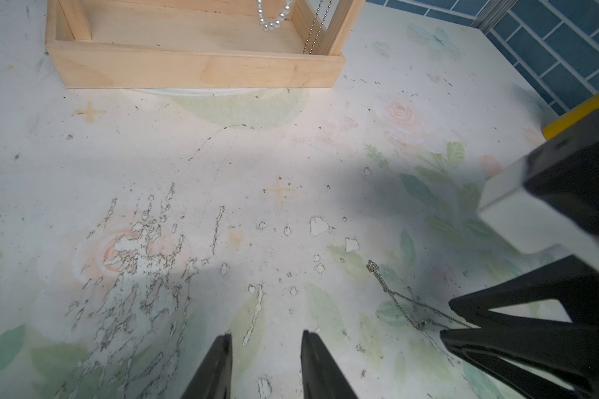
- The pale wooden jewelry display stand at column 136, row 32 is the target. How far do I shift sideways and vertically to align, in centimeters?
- left: 14.6 centimeters, then up: 12.9 centimeters
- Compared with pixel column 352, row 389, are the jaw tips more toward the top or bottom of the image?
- top
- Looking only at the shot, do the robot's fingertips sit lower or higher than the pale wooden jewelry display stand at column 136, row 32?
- lower
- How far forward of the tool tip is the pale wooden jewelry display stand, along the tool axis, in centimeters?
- around 25.9 centimeters
